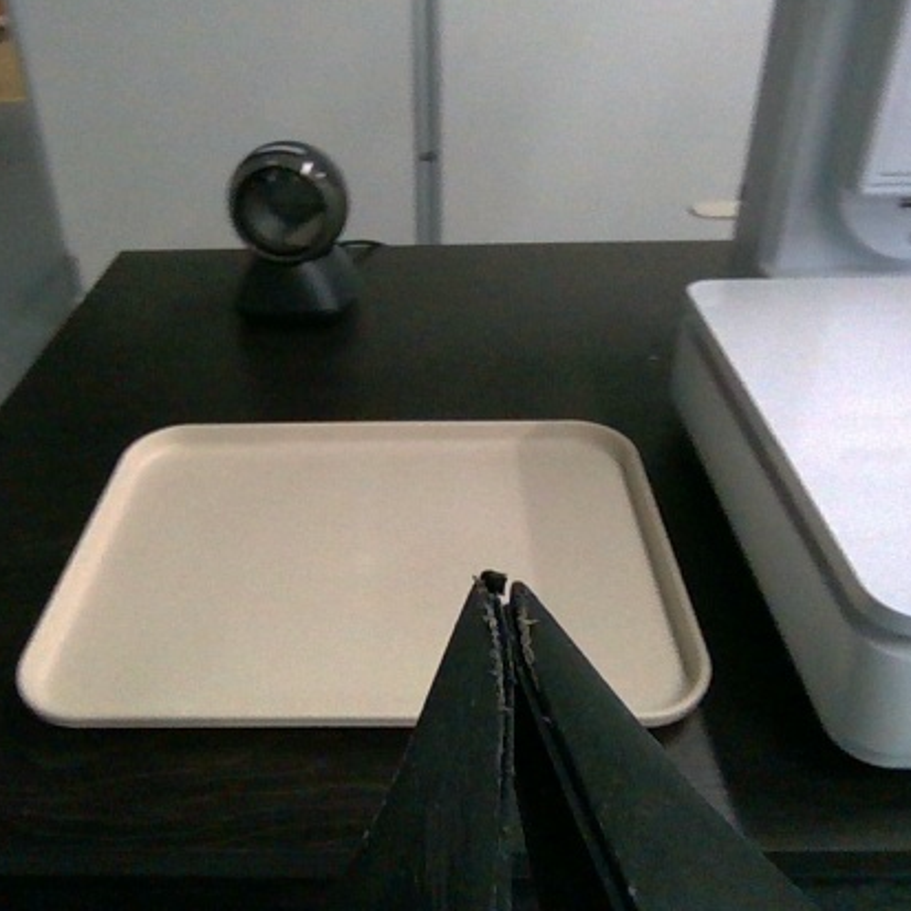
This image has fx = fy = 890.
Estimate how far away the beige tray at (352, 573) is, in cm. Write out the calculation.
True span ~ 30.0 cm
Opposite edges: (65, 573), (678, 573)
Span in the image = 678 - 65 = 613 px
Depth = focal length * true span / span in the image = 890 * 30.0 / 613 = 43.6 cm
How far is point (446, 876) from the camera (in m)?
0.06
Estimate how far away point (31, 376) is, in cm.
63.4
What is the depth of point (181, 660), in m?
0.40
